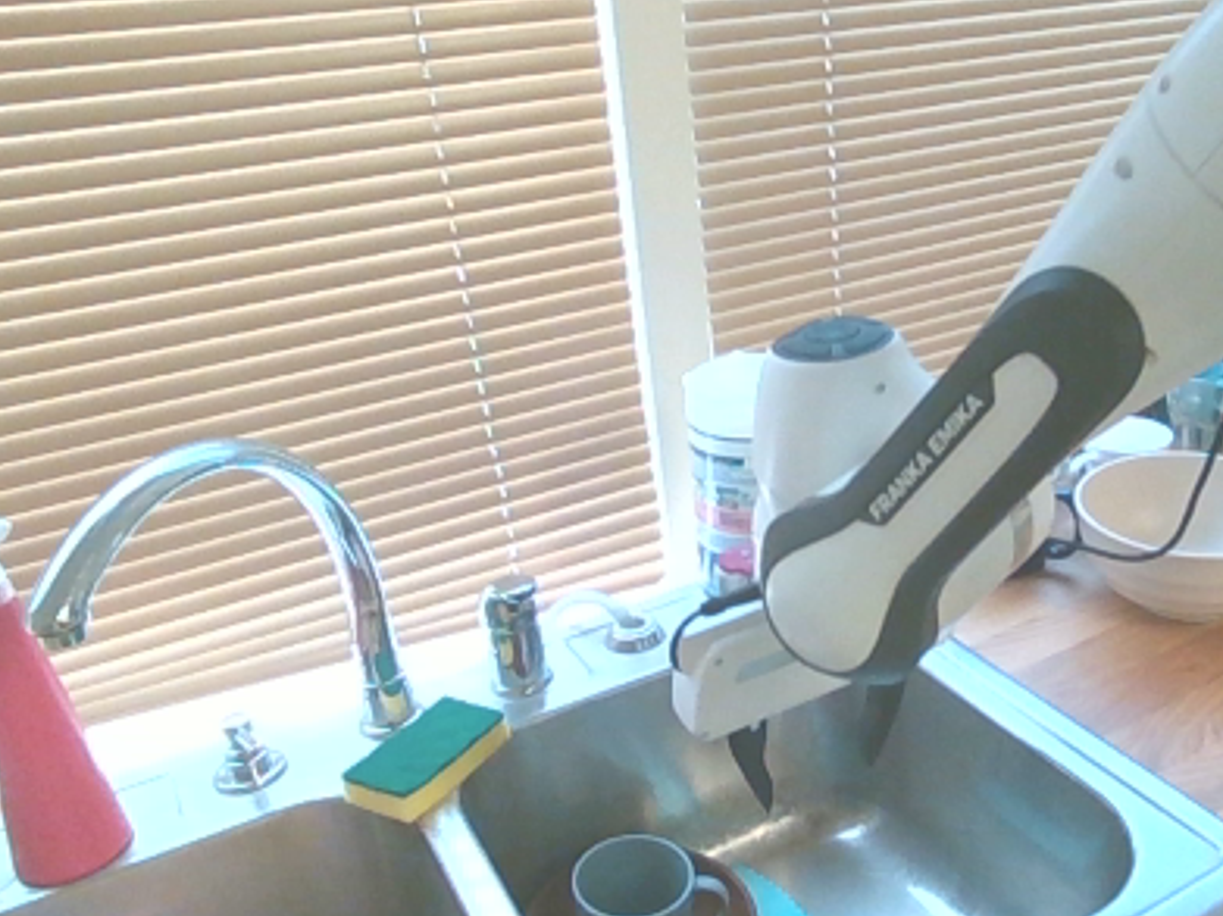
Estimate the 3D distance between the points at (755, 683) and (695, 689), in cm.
4.1
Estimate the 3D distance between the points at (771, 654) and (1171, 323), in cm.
36.7
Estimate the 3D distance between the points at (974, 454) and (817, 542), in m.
0.098
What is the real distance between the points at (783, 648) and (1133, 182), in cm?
38.8
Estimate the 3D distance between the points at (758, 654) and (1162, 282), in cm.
37.4
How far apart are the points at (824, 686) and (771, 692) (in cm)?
4.1
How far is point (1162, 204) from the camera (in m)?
0.473
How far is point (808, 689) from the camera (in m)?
0.790
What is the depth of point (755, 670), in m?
0.760
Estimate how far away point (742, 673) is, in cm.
75.6
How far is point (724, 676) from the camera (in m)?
0.745
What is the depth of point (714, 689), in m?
0.745
